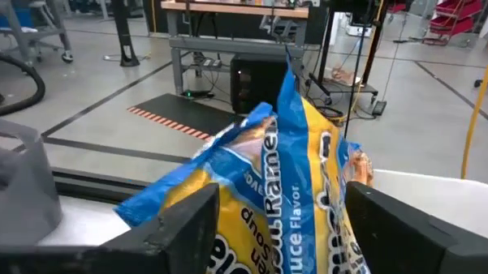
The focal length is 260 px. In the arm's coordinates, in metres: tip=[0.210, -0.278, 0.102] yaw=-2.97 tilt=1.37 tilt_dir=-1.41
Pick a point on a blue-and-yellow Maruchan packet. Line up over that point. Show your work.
Blue-and-yellow Maruchan packet: pixel (318, 262)
Going straight down, the gripper lands at: (281, 192)
Error right in the image: about 0.013 m
Error up in the image: about -0.026 m
Image right, in the arm's axes = (cos(yaw), sin(yaw)) = (cos(-2.97), sin(-2.97)) = (-0.985, -0.171)
Image up, in the arm's axes = (-sin(yaw), cos(yaw)) = (0.171, -0.985)
Move = error right * image right + error up * image up = 0.013 * (-0.985, -0.171) + (-0.026) * (0.171, -0.985) = (-0.017, 0.023) m
Goal = tip + move = (0.210, -0.278) + (-0.017, 0.023) = (0.193, -0.255) m
Length of the move = sqrt((-0.017)^2 + 0.023^2) = 0.029 m
Already lined up (within 0.02 m)? 0.029 >= 0.02, so no
